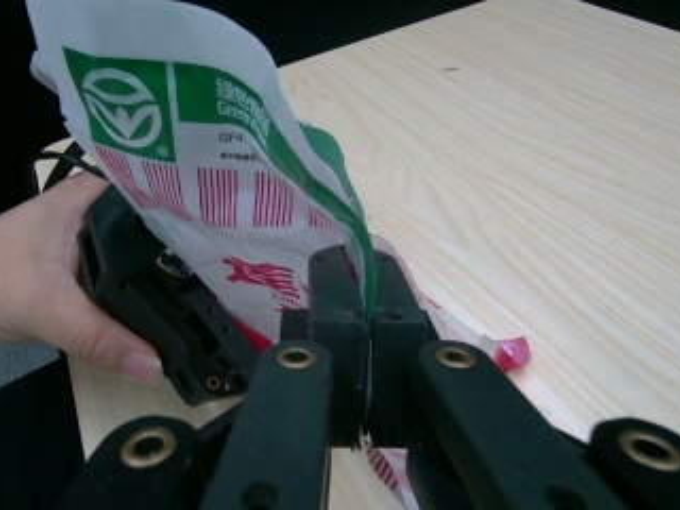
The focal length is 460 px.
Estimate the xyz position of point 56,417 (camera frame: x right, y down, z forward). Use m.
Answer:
(-0.194, 0.112, 0.302)

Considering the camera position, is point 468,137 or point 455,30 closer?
point 468,137

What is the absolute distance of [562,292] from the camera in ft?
0.868

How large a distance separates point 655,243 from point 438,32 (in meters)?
0.329

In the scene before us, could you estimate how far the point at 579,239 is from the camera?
0.291m

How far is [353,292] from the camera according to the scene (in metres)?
0.091

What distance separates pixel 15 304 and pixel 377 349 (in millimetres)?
173

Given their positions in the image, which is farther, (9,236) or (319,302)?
(9,236)

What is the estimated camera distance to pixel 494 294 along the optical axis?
0.266 metres

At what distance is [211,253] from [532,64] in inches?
16.47

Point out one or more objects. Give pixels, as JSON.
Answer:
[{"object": "bag", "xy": [209, 160]}]

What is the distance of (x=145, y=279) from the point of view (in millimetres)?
174

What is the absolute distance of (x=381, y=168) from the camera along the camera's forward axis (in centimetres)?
34.8

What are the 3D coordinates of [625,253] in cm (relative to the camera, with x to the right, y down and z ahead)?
(16.7, -0.1, 28.2)

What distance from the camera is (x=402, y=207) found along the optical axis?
1.046ft

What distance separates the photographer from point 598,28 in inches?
19.21

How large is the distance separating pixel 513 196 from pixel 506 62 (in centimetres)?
19.8

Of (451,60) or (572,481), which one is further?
(451,60)
